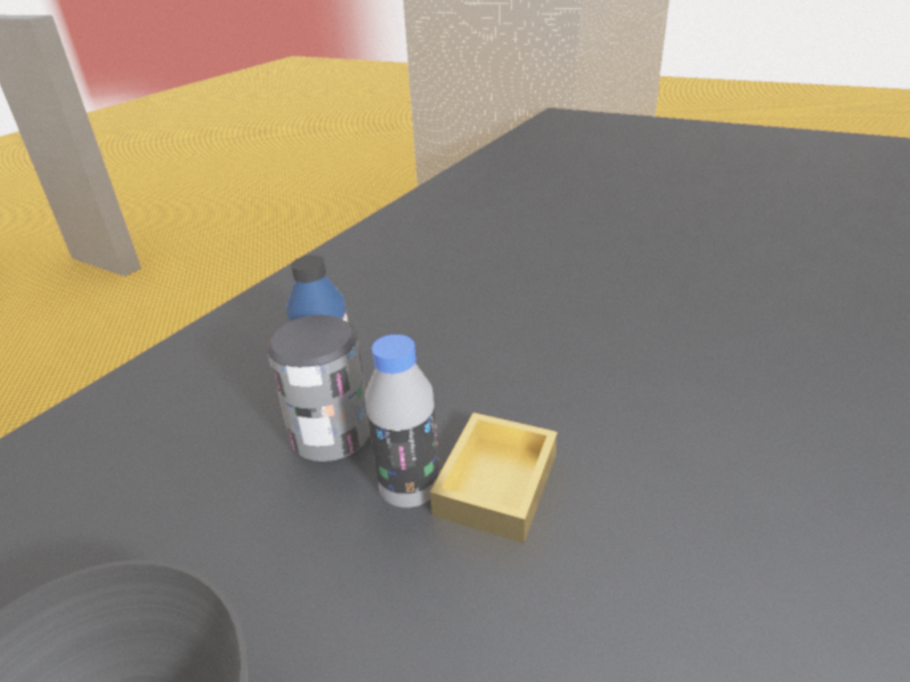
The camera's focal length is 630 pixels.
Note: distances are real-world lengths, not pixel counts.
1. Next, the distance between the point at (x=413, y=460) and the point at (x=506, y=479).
~85 millimetres
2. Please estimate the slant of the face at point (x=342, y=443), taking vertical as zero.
~0 deg
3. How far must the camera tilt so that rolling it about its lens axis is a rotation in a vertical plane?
~34 deg
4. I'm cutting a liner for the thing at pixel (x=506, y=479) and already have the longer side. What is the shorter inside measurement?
~61 millimetres
